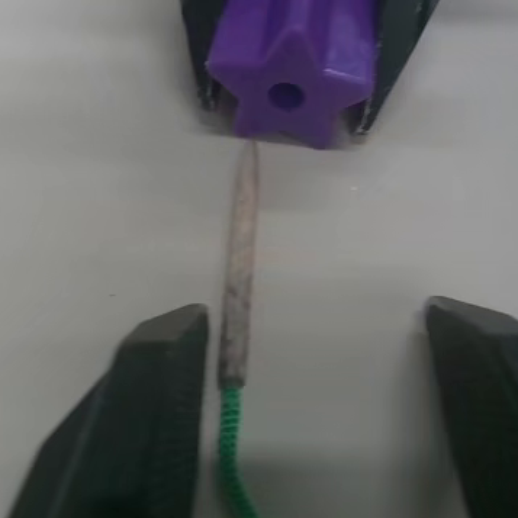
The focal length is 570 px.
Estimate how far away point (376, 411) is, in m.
0.097
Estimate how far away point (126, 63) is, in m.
0.132
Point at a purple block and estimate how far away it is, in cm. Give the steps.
Pixel: (290, 51)
Opposite edges: (220, 24), (373, 48)
Apparent size = √((373 − 220)² + (48 − 24)²) = 155 px
Physical size ≈ 2.9 cm
Distance from the camera = focal length × physical size ÷ apparent size = 570 × 2.9 ÷ 155 = 10.7 cm
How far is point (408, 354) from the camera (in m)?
0.102
